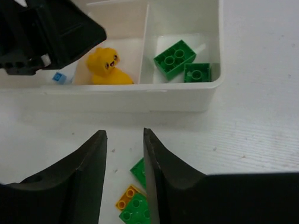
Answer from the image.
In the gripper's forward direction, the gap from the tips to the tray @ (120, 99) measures ten centimetres.
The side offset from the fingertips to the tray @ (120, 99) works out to one centimetre left.
